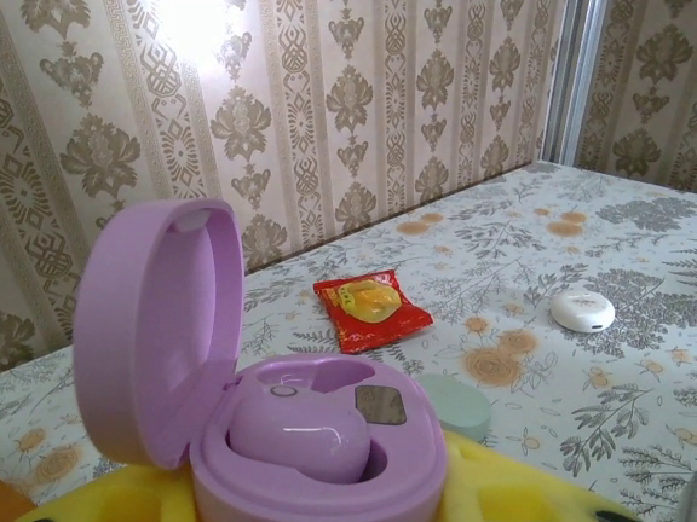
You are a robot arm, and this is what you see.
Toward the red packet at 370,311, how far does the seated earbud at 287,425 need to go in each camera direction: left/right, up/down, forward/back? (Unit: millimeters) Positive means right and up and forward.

(+56, +0, +364)

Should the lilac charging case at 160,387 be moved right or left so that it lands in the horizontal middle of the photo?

right

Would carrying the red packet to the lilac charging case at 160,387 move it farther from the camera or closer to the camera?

closer

